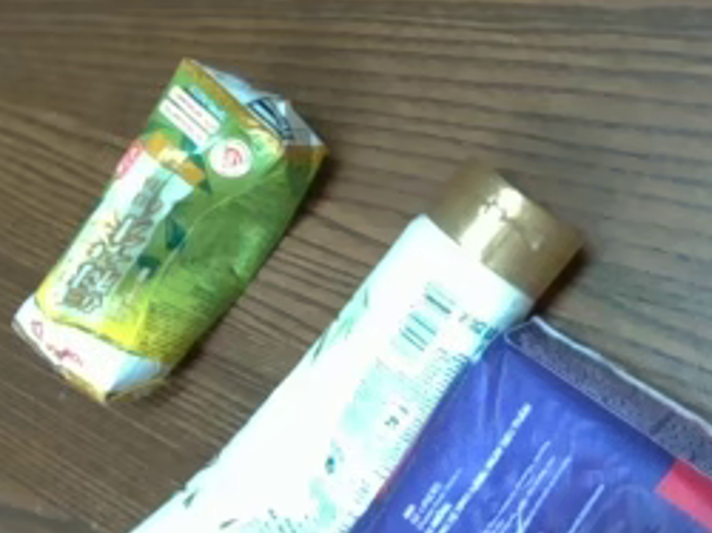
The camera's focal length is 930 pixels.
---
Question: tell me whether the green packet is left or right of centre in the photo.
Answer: left

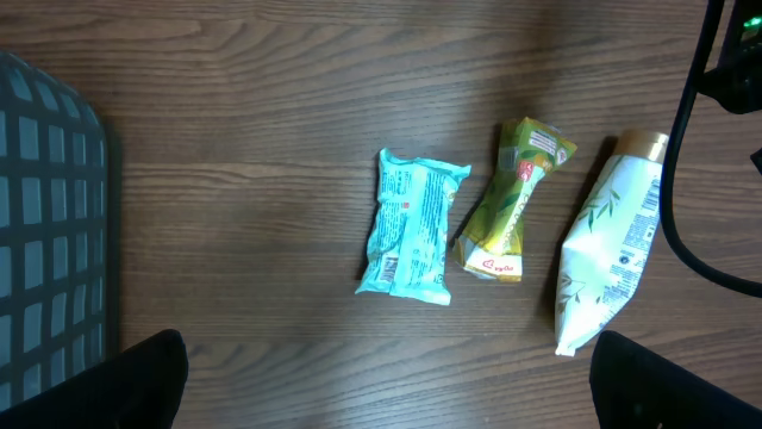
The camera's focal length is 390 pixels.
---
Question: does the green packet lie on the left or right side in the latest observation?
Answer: right

